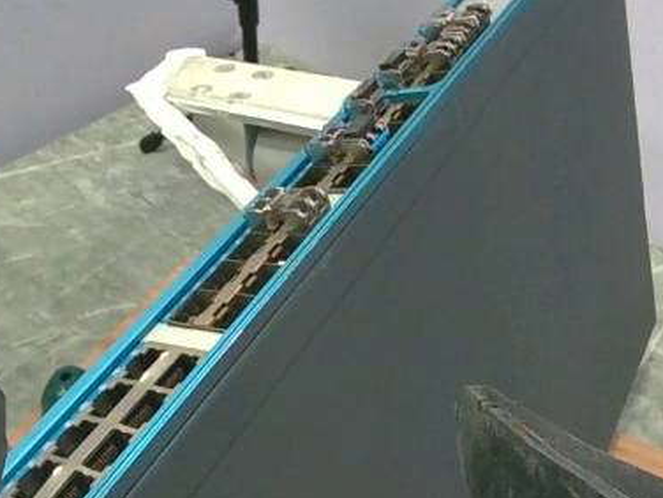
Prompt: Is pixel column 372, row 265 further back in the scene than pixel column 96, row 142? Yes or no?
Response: No.

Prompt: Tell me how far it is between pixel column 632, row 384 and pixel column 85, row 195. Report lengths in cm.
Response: 49.2

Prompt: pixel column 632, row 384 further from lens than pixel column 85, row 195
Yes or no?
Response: No.

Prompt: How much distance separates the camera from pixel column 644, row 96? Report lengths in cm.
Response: 62.7

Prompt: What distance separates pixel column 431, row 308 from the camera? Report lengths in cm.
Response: 27.6

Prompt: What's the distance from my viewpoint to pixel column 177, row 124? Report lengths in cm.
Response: 33.4

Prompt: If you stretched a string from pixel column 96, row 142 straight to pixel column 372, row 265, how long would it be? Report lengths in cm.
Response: 59.5

